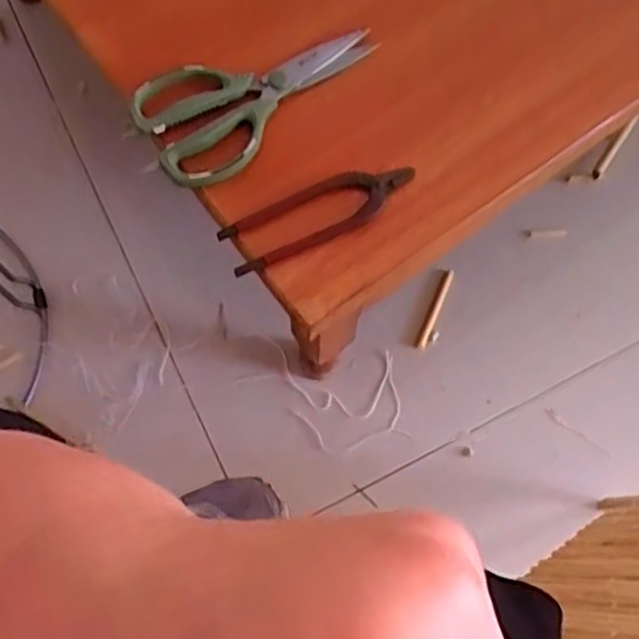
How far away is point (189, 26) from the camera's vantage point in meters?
0.704

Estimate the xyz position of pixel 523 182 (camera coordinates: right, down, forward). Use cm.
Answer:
(15.7, -10.5, 54.0)

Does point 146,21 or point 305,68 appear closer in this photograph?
point 305,68

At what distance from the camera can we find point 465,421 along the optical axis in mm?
700

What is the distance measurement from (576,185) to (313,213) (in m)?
0.411

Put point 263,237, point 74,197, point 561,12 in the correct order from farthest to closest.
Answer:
point 74,197
point 561,12
point 263,237

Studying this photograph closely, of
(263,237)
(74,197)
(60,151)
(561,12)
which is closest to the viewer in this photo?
(263,237)

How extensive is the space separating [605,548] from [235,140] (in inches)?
17.12

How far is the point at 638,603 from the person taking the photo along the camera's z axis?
0.451 meters

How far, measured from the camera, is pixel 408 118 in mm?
543

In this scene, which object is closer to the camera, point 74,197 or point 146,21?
point 146,21

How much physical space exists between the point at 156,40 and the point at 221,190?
269mm

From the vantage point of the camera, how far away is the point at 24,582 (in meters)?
0.142

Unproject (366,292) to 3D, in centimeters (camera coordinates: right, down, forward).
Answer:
(3.4, -1.9, 50.6)

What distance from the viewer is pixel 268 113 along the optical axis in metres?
0.544

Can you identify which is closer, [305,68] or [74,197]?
[305,68]

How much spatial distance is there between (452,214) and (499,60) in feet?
0.531

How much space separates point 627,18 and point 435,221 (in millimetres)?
258

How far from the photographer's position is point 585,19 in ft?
1.930

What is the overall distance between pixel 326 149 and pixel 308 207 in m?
0.046

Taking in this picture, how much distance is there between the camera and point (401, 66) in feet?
1.846

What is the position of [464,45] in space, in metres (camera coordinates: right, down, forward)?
(0.122, -0.230, 0.590)

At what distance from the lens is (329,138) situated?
1.712 feet
